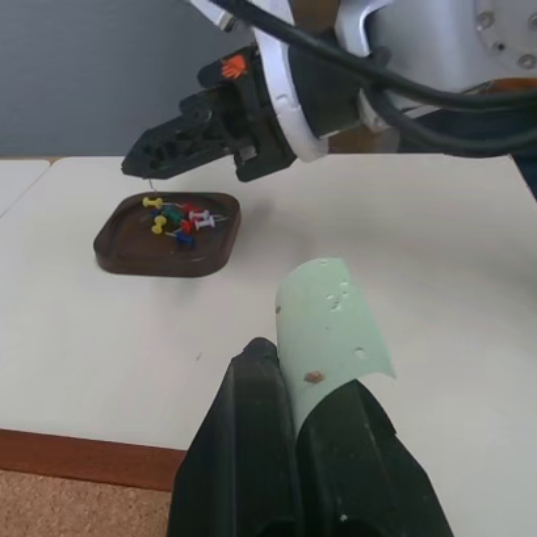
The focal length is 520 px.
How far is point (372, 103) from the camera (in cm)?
21.4
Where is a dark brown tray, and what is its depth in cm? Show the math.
Pixel: (117, 248)
Endpoints: (97, 235), (236, 235)
Apparent size = 236 - 97 = 139 px
Real size ≈ 9.5 cm
Distance = focal length * real size / apparent size = 520 * 9.5 / 139 = 35.5 cm
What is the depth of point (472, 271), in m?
0.313
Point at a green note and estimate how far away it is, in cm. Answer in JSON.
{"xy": [331, 324], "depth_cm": 8.7}
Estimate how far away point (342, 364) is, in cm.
7.7
